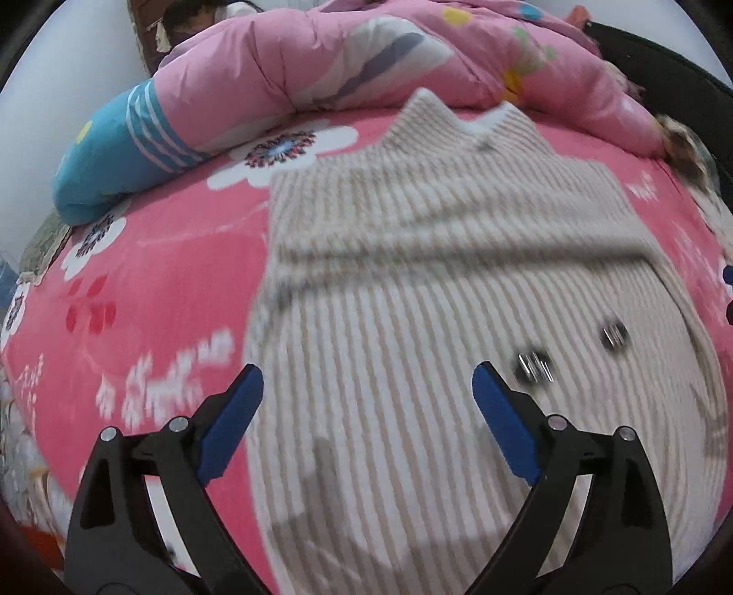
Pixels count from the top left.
### Looking at this photo, what's the depth of the spot at pixel column 285, row 318?
17.1 centimetres

### Quick one: depth of the spot at pixel column 521, row 216?
18.7 centimetres

### Tell me the distance from the viewpoint to the spot at pixel column 223, row 481.
12.2 centimetres

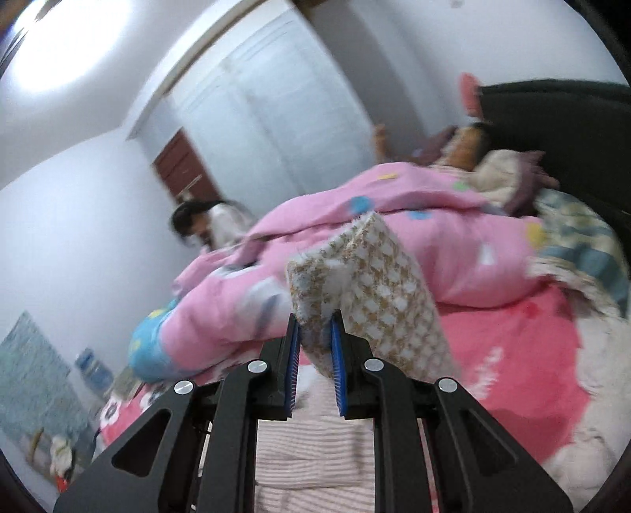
### Looking at this photo, what's the depth of the spot at pixel column 196, row 99?
187.8 centimetres

### Quick one: depth of the spot at pixel column 164, row 379?
80.1 centimetres

### Tell me the distance from the viewpoint to the spot at pixel column 203, row 309.
67.3 centimetres

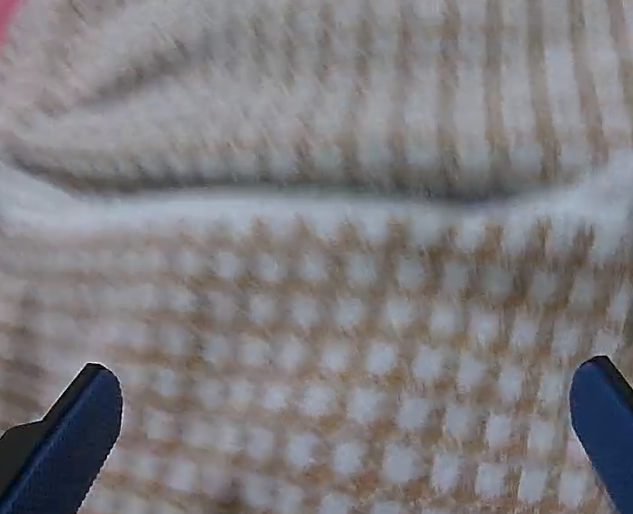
### Looking at this photo, what's the depth of the spot at pixel column 53, row 74?
24.3 centimetres

### Quick one: depth of the spot at pixel column 248, row 172?
16.4 centimetres

### Tell me the distance from the viewpoint to the spot at pixel column 442, row 414.
13.3 centimetres

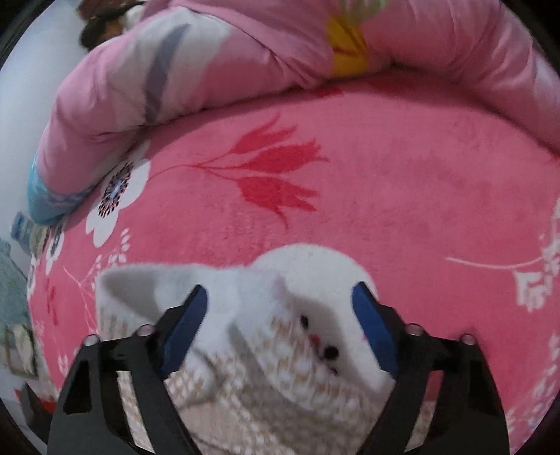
### Looking at this photo, what's the depth of the spot at pixel column 441, row 272?
12.6 centimetres

### Quick one: depth of the spot at pixel column 377, row 189?
16.8 centimetres

### Tell me the distance from the viewpoint to the spot at pixel column 341, row 113.
21.3 centimetres

